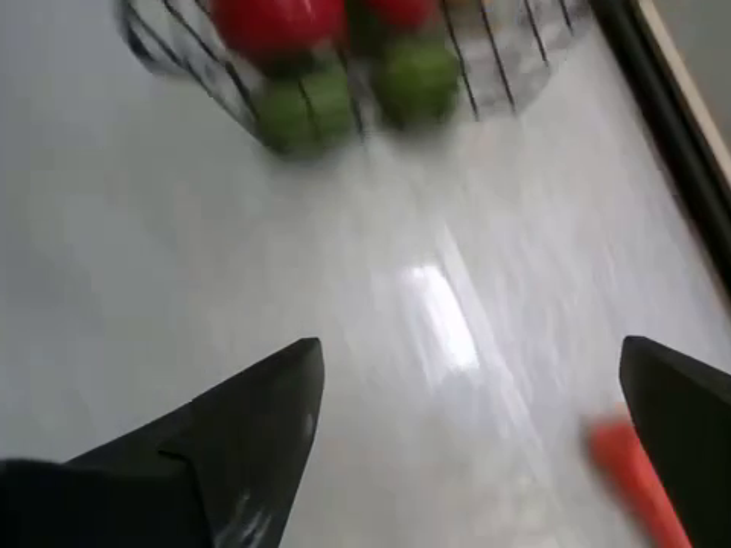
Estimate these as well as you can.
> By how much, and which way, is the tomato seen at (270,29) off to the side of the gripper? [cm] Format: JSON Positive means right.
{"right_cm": -8.9}
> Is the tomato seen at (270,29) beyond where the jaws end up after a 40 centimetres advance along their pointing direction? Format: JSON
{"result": false}
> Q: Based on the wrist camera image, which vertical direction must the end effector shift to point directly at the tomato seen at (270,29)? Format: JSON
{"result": "up"}
